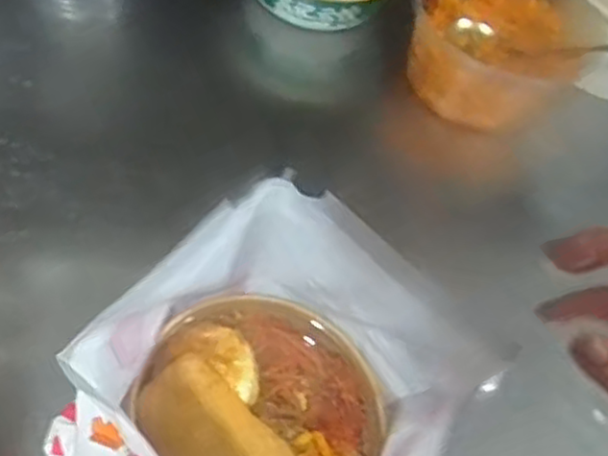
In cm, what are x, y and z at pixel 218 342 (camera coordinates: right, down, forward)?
(-5.8, 7.5, 46.6)

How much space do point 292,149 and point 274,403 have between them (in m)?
0.411

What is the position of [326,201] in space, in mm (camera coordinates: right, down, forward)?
(10, -16, 407)

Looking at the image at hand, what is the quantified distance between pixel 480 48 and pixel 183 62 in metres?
0.314

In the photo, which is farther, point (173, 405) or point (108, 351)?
point (173, 405)

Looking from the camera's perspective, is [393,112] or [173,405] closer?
[173,405]

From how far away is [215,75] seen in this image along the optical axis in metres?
0.808

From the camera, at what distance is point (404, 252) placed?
2.649 ft

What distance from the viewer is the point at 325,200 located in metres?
0.407

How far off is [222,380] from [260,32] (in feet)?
1.447

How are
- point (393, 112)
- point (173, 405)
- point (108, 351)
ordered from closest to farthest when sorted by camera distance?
point (108, 351) < point (173, 405) < point (393, 112)

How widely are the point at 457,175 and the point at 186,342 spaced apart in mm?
391

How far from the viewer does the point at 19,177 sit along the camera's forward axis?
22.76 inches

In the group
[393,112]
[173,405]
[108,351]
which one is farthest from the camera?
[393,112]

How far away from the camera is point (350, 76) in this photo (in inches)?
29.36

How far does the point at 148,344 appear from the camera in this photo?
0.430 meters

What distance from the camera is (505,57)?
27.22 inches

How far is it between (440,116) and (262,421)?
0.405 metres

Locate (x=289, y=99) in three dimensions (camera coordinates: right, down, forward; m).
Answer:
(-0.019, -0.144, 0.788)

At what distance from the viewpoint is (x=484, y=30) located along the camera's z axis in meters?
0.703

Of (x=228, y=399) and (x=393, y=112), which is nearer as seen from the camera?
(x=228, y=399)

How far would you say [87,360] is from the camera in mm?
343

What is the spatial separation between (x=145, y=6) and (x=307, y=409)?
0.494 m
